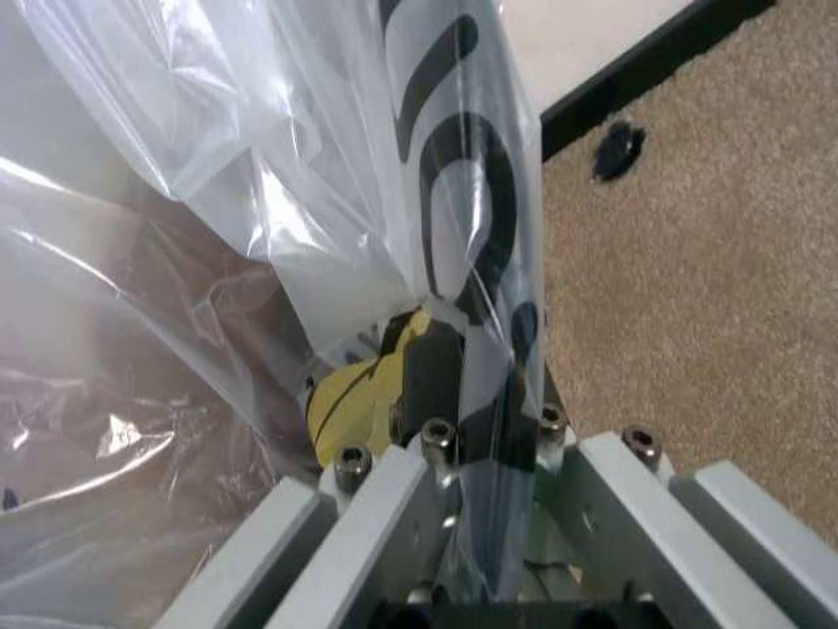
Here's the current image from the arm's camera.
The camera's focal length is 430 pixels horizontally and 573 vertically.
Ignore everything else; how wide is the small dark scrap at x=618, y=151 (inches)?

1.5

